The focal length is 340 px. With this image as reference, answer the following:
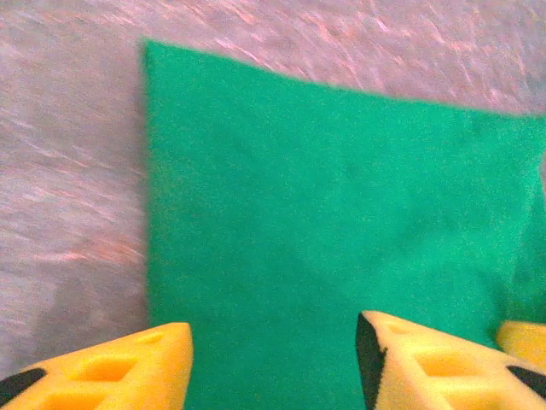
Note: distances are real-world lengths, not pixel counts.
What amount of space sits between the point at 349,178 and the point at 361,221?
2.3 cm

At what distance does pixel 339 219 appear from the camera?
0.17 meters

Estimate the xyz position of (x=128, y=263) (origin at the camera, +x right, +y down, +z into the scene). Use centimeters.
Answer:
(-5.4, 2.2, 12.9)

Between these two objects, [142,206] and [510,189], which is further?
[510,189]

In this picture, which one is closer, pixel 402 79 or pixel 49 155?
pixel 49 155

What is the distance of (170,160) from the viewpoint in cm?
14.0

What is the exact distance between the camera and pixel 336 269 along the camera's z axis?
0.525 feet

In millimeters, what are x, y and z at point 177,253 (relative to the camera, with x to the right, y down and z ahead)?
(-37, 19, 135)

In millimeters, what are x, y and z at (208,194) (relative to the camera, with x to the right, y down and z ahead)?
(-26, -5, 142)

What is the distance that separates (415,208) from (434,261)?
3.1cm

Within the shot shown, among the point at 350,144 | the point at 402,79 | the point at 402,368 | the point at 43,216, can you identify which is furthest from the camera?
the point at 402,79

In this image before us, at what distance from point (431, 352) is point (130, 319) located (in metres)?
0.10

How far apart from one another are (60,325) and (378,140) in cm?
17.1

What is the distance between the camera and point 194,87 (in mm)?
148

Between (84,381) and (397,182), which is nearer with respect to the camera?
(84,381)

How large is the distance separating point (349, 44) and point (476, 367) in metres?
0.19

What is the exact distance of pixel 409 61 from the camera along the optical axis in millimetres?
225

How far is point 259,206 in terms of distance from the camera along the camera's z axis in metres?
0.15

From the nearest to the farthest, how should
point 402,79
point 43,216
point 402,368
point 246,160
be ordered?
point 402,368 → point 43,216 → point 246,160 → point 402,79

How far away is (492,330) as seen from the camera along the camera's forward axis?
0.626 feet

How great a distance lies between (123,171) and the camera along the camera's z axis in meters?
0.13

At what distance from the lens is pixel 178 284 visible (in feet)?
0.43
